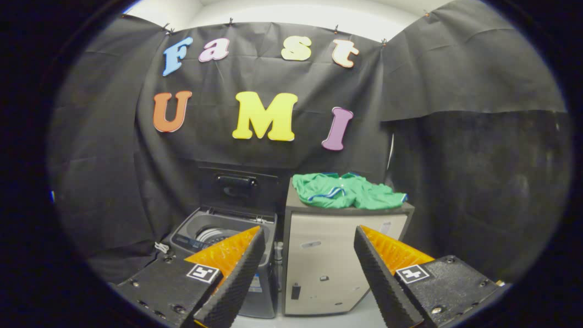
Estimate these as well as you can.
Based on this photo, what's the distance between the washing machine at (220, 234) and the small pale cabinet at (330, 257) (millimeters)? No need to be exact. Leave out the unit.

501

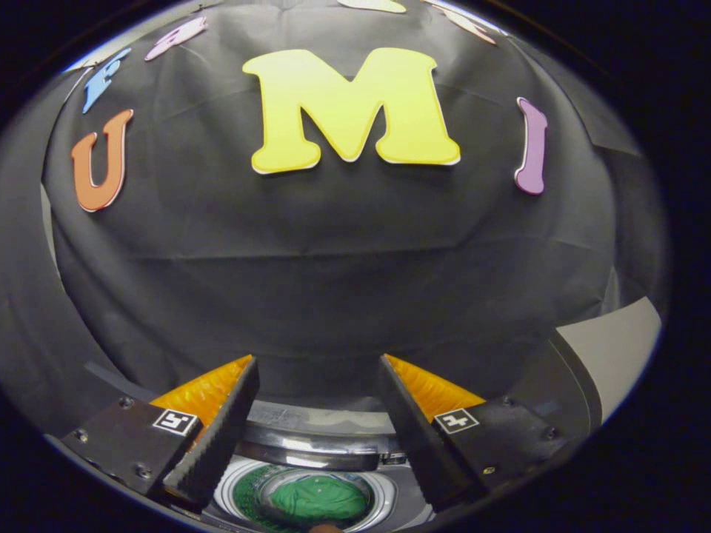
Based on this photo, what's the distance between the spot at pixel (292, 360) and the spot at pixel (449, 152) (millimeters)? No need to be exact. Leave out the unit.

649

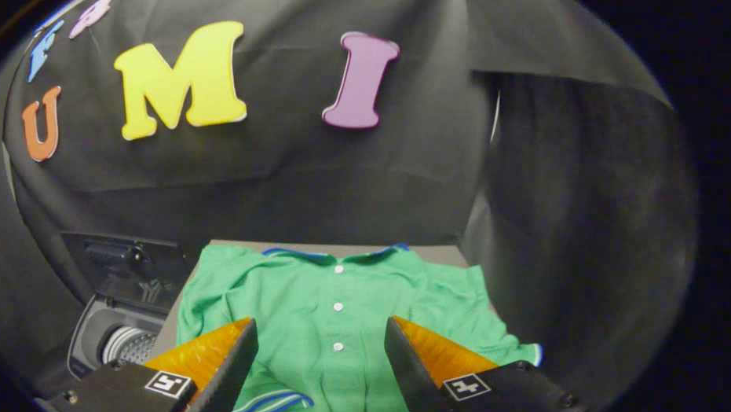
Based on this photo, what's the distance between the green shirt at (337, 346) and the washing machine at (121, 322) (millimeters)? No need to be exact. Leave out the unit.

616

